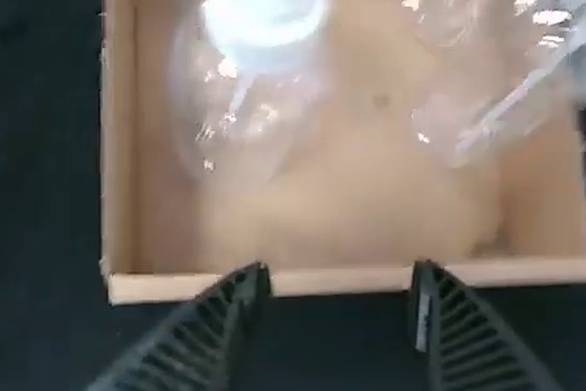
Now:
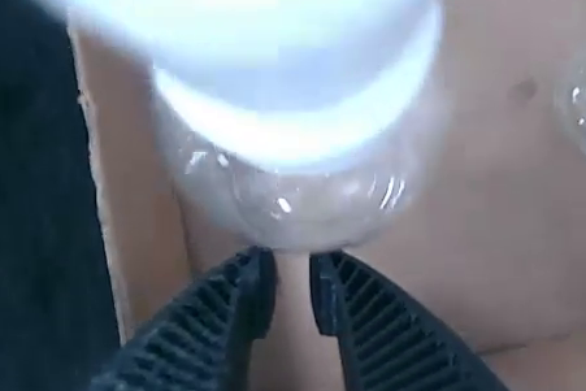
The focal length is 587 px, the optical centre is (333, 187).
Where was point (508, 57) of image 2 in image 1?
[380, 81]
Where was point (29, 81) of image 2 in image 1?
[45, 24]
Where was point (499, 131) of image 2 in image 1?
[368, 126]
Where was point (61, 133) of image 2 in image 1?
[62, 65]
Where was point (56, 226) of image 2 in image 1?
[44, 129]
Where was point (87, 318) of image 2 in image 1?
[54, 199]
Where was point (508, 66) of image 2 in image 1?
[379, 87]
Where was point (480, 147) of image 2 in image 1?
[354, 133]
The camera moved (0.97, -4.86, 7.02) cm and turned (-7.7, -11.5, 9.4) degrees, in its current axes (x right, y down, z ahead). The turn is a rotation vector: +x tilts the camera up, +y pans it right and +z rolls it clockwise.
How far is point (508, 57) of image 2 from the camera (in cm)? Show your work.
In image 1: (380, 81)
Lens distortion: small
With the camera's turn undone = (380, 81) rotated by (7.7, 11.5, -9.4) degrees = (479, -25)
Disparity in y = -25 - 57 = -82 px
Pixels from centre = -25 - 187 = -212 px
Depth = (focal length * move down - pixels from centre * move ahead) / disparity = (587 * (-4.86) - (-212) * 7.02) / (-82) = (-2852.82 - (-1488.24)) / (-82) = -1364.58 / (-82) = 16.6 cm
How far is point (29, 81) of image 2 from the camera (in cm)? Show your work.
In image 1: (45, 24)
Lens distortion: small
With the camera's turn undone = (45, 24) rotated by (7.7, 11.5, -9.4) degrees = (144, -9)
Disparity in x = 144 - 29 = 115 px
Pixels from centre = 144 - 333 = -189 px
Depth = (focal length * move right - pixels from centre * move ahead) / disparity = (587 * 0.97 - (-189) * 7.02) / 115 = (569.39 - (-1326.78)) / 115 = 1896.17 / 115 = 16.5 cm
